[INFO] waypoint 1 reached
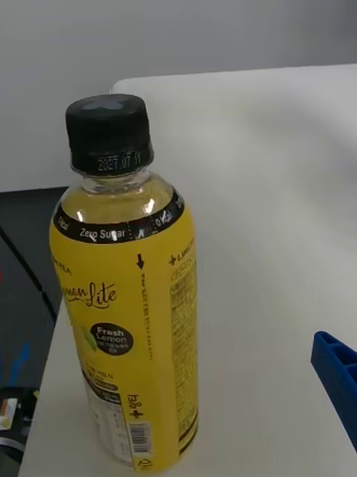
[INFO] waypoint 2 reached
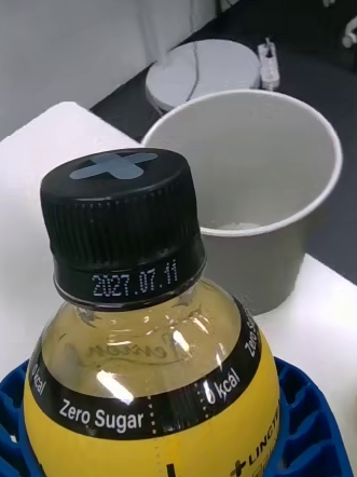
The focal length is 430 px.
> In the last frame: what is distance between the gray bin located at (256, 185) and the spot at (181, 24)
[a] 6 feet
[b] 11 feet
[a]
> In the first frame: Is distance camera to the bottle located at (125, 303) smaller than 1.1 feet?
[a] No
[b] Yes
[b]
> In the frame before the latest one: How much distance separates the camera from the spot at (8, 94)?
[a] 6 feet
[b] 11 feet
[a]
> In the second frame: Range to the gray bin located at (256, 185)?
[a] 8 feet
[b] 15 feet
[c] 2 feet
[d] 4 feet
[c]
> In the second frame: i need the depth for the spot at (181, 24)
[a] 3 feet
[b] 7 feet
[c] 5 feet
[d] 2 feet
[b]
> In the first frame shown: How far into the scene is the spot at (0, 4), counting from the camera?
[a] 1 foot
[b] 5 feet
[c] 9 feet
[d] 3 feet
[b]
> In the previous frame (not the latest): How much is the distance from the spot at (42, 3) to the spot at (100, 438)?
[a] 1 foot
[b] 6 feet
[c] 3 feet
[b]
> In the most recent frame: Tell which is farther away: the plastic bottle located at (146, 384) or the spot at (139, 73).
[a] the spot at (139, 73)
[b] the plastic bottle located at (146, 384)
[a]
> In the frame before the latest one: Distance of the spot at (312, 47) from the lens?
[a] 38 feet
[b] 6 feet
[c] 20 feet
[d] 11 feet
[b]
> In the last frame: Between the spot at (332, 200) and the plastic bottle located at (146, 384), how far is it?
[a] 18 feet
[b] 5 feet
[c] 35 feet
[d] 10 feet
[b]
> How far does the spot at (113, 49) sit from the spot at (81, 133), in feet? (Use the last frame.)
4 feet
